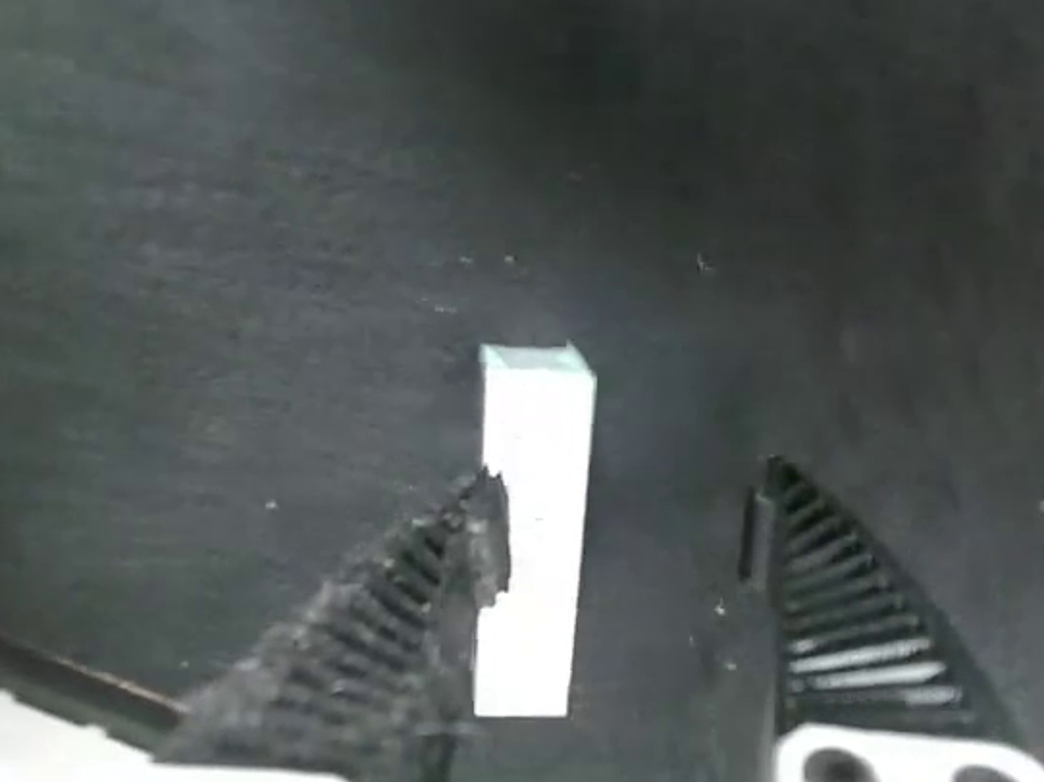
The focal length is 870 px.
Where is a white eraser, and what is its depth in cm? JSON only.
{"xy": [536, 530], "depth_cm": 13.1}
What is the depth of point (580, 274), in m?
0.141
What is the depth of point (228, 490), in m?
0.141
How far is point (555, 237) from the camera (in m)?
0.138
